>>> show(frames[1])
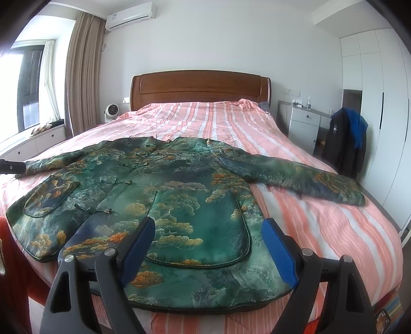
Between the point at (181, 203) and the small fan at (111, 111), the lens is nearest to the point at (181, 203).
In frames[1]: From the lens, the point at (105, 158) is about 0.4 m away.
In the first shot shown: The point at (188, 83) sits 1.7 m from the camera.
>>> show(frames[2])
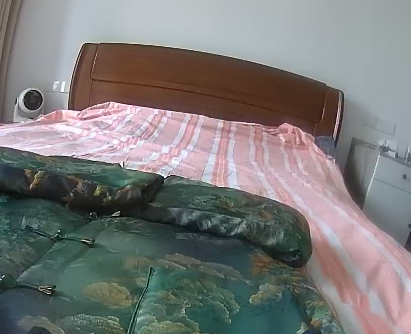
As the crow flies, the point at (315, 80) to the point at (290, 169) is 0.9 m.
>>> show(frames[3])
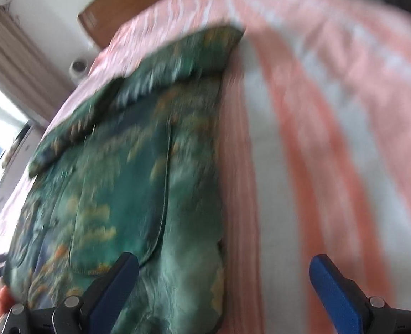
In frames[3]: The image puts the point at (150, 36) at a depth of 0.9 m.
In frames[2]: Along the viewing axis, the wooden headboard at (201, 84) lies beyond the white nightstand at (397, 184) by 0.3 m.
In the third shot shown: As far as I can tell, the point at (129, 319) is 0.1 m from the camera.
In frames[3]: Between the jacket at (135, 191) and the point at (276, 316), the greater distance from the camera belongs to the jacket at (135, 191).
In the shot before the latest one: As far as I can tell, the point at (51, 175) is 0.4 m from the camera.
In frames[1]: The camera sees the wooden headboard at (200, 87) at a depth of 1.7 m.
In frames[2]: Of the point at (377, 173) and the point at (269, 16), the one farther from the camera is the point at (269, 16).
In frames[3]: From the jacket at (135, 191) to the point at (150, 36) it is 1.0 m.
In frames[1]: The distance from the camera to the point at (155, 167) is 0.4 m.
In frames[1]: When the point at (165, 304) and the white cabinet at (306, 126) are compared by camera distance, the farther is the white cabinet at (306, 126).
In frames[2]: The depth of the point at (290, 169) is 1.5 m.
